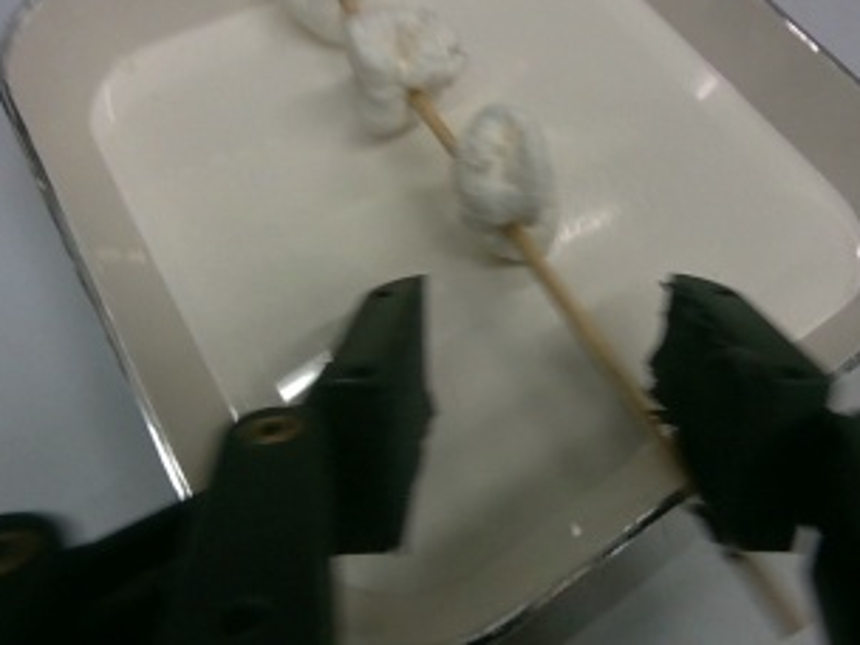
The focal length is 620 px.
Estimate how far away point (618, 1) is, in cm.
16.1
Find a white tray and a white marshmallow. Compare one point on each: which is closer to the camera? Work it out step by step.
White tray: at (751, 179), depth: about 13.9 cm
White marshmallow: at (504, 165), depth: about 11.0 cm
Compare the depths: 11.0 < 13.9
Closer to the camera: white marshmallow
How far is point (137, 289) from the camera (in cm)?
10.7
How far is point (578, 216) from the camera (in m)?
0.13
